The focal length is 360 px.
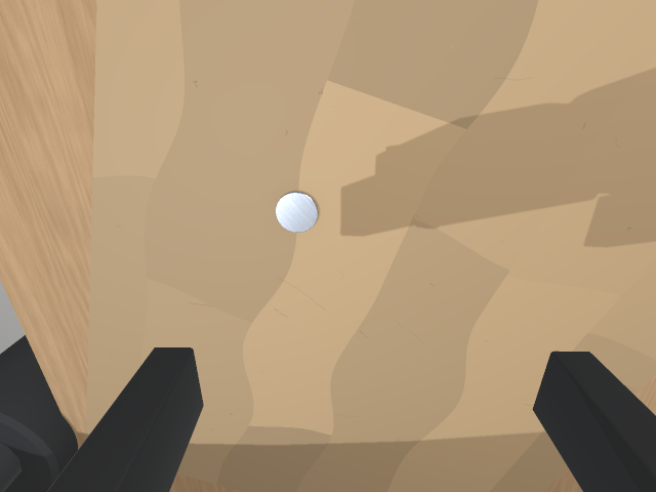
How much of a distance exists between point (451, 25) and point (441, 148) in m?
0.044

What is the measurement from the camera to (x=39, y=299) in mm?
200

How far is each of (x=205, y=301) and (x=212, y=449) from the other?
0.386 feet

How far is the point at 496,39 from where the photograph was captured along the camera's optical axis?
13.2 cm

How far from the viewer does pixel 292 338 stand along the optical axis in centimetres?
19.7

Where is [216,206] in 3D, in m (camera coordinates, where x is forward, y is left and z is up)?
(0.168, 0.052, 0.018)

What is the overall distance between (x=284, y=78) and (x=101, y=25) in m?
0.073

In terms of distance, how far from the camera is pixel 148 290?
0.191 m

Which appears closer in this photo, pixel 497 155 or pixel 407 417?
pixel 497 155

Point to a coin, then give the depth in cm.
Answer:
[296,211], 16.4 cm

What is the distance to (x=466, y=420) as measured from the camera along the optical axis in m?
0.212

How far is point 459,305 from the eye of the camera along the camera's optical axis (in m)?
0.180

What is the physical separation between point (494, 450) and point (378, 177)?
0.604ft

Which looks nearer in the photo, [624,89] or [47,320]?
[624,89]

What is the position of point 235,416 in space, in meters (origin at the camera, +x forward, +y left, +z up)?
(0.226, 0.058, -0.106)

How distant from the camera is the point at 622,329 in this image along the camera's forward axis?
178 millimetres

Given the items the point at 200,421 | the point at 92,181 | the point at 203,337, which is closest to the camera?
the point at 92,181

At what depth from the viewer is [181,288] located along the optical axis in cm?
18.9
